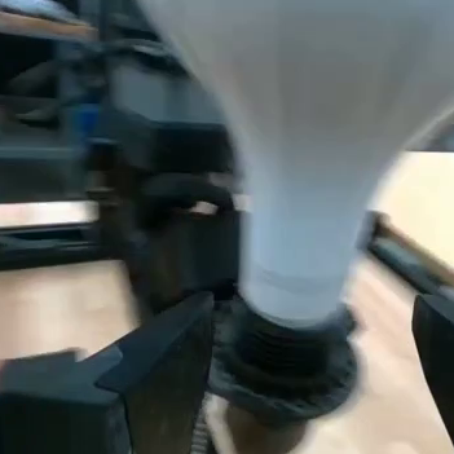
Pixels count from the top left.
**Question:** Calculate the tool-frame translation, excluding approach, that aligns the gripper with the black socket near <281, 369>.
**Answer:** It's 0.010 meters left and 0.027 meters down in the gripper's frame.

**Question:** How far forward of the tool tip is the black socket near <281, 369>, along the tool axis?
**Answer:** Still 0.008 meters.

